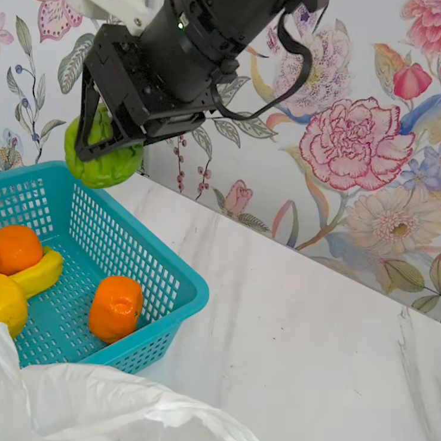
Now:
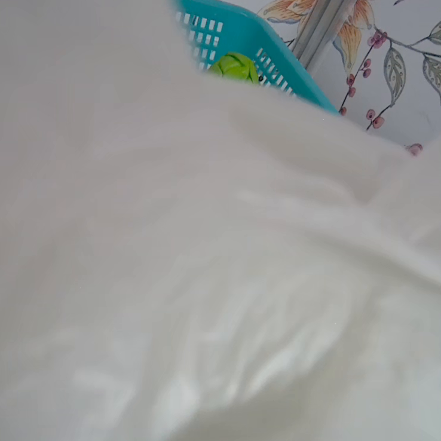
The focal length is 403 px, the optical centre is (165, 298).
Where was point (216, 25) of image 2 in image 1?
[38, 183]
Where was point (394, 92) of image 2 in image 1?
[207, 150]
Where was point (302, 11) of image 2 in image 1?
hidden
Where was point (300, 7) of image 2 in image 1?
hidden
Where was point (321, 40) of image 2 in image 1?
hidden
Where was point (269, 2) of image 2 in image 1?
hidden
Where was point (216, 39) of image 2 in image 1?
[46, 188]
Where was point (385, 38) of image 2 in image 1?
hidden
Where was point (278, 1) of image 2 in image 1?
hidden
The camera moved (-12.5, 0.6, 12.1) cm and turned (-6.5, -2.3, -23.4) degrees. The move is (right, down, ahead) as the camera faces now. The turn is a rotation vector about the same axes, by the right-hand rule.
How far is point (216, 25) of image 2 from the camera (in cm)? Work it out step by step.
Same point in image 1: (38, 183)
Lens distortion: small, but non-square pixels can throw off triangulation
Depth ≈ 45.3 cm
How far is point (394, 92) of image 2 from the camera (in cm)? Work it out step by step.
Same point in image 1: (207, 150)
Lens distortion: small, but non-square pixels can throw off triangulation
Depth ≈ 61.9 cm
